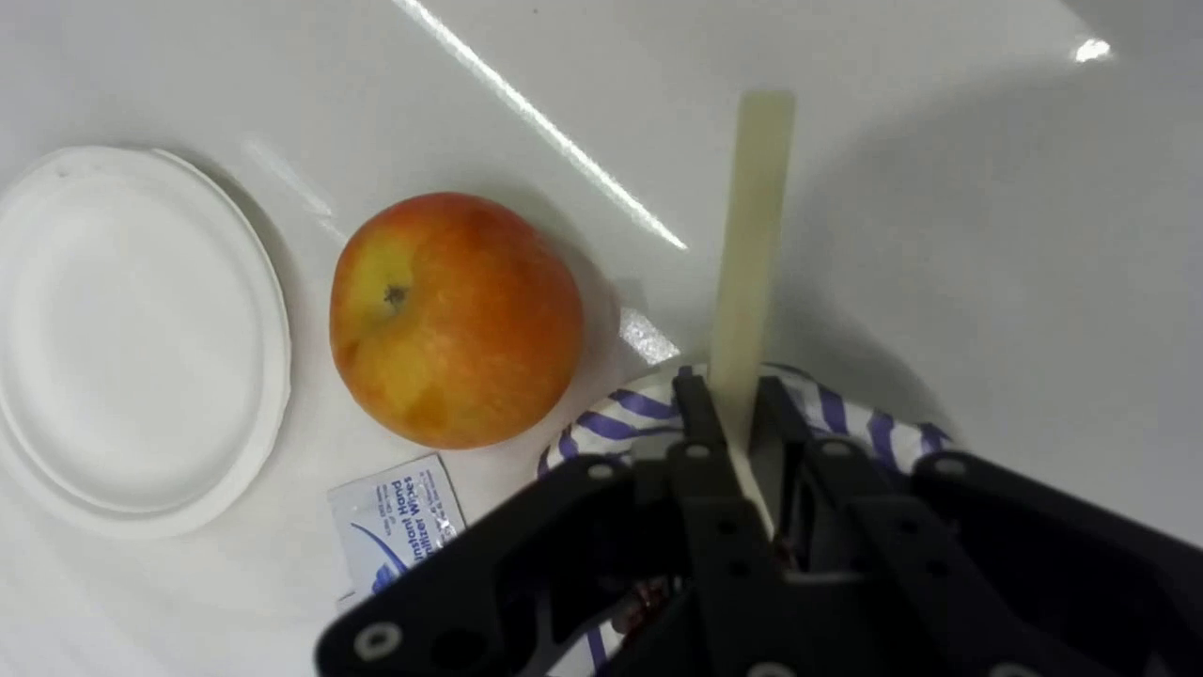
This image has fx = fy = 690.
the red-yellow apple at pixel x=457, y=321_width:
0.075 metres
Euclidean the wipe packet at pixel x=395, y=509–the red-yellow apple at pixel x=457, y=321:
0.110 metres
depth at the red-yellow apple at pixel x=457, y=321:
0.177 metres
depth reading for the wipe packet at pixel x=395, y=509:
0.255 metres
